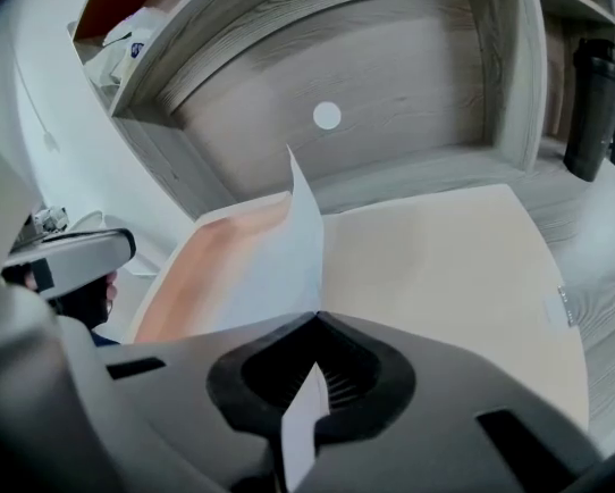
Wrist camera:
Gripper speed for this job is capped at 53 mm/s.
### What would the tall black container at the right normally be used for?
Probably holding a drink

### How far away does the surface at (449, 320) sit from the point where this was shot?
The surface at (449, 320) lies at roughly 107 millimetres from the camera.

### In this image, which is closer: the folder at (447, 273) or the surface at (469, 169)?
Between the folder at (447, 273) and the surface at (469, 169), the one that comes first in depth is the folder at (447, 273).

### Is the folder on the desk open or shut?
Open

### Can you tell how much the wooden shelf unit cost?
No, the photo can't show its price

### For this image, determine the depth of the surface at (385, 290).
The picture puts the surface at (385, 290) at a depth of 151 millimetres.

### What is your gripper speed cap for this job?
53 mm/s

